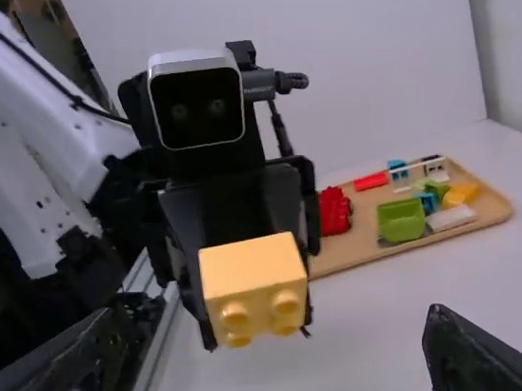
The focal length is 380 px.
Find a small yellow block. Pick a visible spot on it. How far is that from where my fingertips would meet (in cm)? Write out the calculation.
Where the fingertips would meet: at (272, 326), depth ~ 9.5 cm
Small yellow block: at (464, 192), depth ~ 57.1 cm
Forward = object depth - fingertip depth = 57.1 - 9.5 = 47.6 cm
Right of the fingertips ~ 29.8 cm
Down from the fingertips ~ -3.1 cm
Total distance = sqrt(forward**2 + right**2 + down**2) = sqrt(47.6**2 + 29.8**2 + (-3.1)**2) = 56.2 cm
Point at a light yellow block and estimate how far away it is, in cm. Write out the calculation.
Position in the image: (252, 278)
Opposite edges: (205, 301), (307, 280)
Span in the image = sqrt((307 - 205)**2 + (301 - 280)**2) = 104 px
True span ~ 3.2 cm
Distance from the camera = focal length * true span / span in the image = 380 * 3.2 / 104 = 11.7 cm
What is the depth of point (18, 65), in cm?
30.1
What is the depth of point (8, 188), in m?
0.358
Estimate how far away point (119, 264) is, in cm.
43.4
